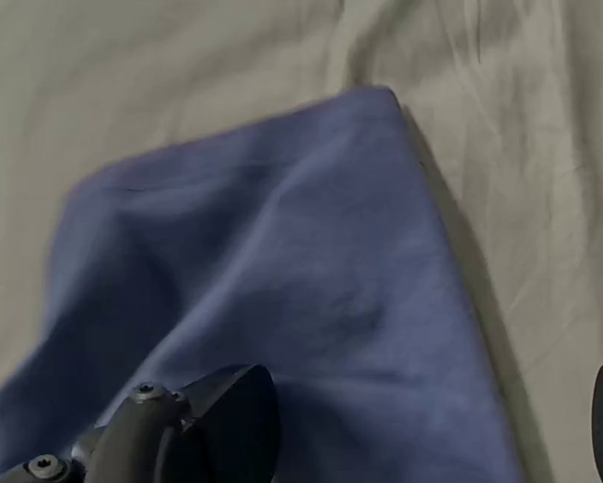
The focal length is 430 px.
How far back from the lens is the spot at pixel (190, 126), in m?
0.165 meters
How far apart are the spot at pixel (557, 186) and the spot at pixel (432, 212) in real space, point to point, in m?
0.049 meters
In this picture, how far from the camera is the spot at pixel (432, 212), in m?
0.128 meters
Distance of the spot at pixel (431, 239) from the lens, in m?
0.125 meters
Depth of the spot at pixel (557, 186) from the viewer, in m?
0.129 meters
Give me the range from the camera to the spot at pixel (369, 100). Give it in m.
0.145 meters
